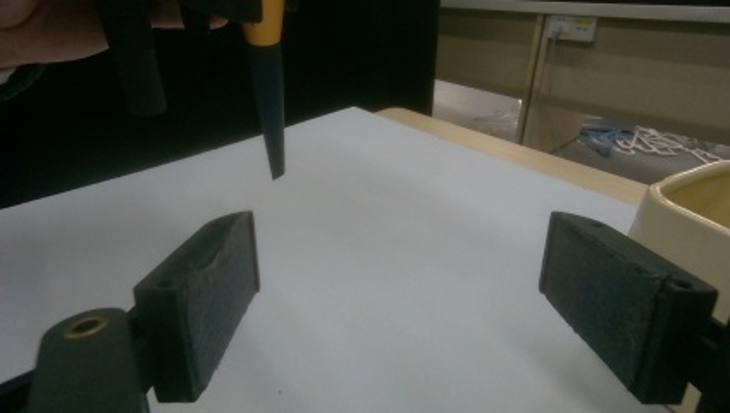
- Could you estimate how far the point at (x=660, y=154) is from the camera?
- 1.829 metres.
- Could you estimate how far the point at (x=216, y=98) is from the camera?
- 0.840 metres.
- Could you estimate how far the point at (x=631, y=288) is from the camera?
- 0.072 metres.
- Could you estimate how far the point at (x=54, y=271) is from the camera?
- 0.318 metres.
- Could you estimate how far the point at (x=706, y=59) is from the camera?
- 1.141 metres.
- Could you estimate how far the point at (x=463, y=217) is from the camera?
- 0.357 metres.
